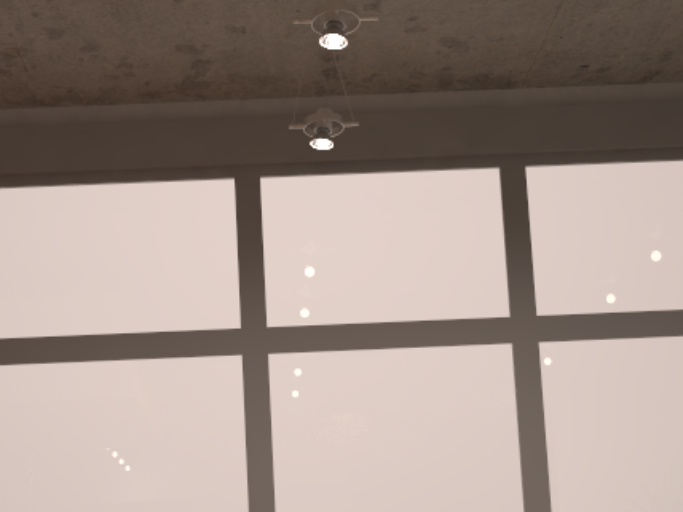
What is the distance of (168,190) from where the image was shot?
5423mm

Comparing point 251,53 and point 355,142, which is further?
point 355,142

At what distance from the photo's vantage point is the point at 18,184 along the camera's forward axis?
212 inches

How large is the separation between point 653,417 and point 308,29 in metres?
1.91

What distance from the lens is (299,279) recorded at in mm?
5360

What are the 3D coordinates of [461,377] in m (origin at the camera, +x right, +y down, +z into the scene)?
(0.45, 0.46, 5.29)

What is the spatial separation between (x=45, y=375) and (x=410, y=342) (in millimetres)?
1378

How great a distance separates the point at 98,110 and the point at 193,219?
22.6 inches

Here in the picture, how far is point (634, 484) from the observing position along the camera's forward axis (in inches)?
206

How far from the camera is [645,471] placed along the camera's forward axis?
17.2 feet

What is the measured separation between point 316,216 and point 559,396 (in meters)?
1.14

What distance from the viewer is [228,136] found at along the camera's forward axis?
544cm

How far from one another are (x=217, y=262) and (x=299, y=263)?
31cm

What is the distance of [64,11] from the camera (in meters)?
4.68

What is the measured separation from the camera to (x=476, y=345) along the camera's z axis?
533cm

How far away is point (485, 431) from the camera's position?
5248 mm

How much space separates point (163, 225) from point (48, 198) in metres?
0.45

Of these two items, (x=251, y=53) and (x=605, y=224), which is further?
(x=605, y=224)

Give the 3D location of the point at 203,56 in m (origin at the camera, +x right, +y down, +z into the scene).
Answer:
(-0.49, -0.71, 5.11)

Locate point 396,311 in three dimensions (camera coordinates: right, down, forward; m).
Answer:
(0.21, 0.21, 5.35)
